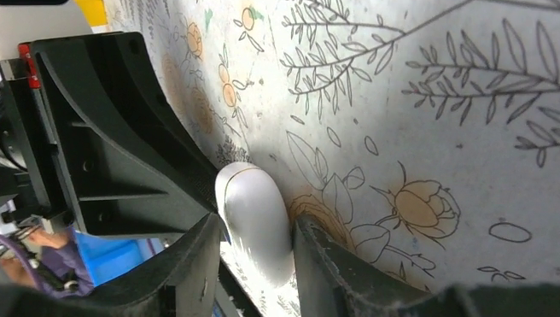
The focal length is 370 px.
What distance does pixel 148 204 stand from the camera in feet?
0.61

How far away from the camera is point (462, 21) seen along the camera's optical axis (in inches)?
2.95

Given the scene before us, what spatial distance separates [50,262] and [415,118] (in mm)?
1623

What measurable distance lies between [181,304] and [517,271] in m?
0.07

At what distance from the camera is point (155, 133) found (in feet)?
0.64

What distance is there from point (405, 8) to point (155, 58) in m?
0.21

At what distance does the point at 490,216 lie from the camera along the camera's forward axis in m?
0.08

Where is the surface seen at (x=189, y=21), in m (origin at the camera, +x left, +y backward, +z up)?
(0.046, -0.185, 0.068)

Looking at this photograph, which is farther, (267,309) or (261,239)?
(267,309)

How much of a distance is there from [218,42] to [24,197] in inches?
13.63

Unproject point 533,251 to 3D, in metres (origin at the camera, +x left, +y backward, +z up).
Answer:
(-0.051, -0.077, -0.019)

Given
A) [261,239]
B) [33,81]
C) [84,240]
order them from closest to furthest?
[261,239]
[33,81]
[84,240]

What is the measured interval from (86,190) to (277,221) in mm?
107

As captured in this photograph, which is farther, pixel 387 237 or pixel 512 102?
pixel 387 237

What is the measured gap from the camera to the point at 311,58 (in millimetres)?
116

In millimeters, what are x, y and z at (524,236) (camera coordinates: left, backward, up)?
(-50, -77, -16)

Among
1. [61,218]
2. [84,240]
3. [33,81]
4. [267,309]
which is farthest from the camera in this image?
[84,240]

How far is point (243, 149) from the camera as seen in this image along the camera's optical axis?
17.8 cm

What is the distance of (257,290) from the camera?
0.23 m

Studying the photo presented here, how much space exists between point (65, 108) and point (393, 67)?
151 millimetres

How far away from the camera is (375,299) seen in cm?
6.5

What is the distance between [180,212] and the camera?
18.0 centimetres

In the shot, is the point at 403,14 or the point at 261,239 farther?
the point at 261,239
